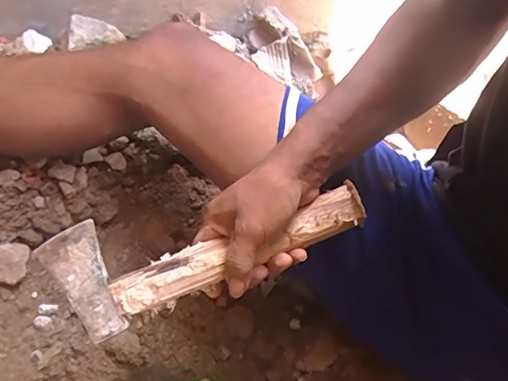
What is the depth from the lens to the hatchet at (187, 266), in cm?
41.4
